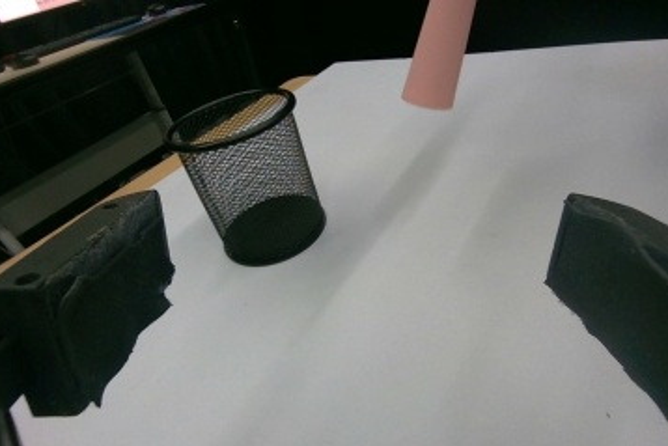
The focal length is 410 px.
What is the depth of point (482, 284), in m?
0.23
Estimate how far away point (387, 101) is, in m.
0.49
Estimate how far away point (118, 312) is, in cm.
7.3
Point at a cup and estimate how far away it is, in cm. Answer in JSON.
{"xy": [252, 178], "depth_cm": 25.7}
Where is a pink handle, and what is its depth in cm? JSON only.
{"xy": [439, 56], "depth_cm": 22.2}
